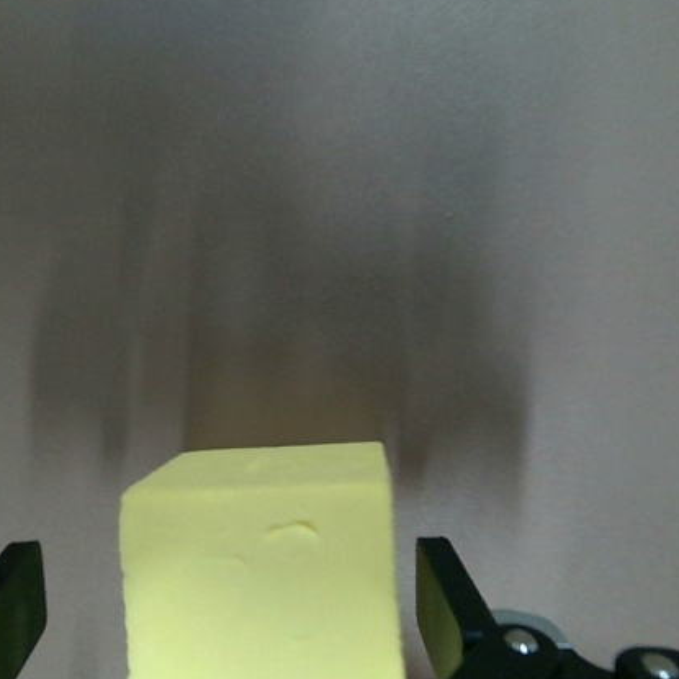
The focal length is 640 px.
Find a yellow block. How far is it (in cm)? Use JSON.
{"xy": [257, 552], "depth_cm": 14.0}
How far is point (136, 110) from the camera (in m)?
0.207
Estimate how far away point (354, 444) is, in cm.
18.8
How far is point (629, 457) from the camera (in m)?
0.185
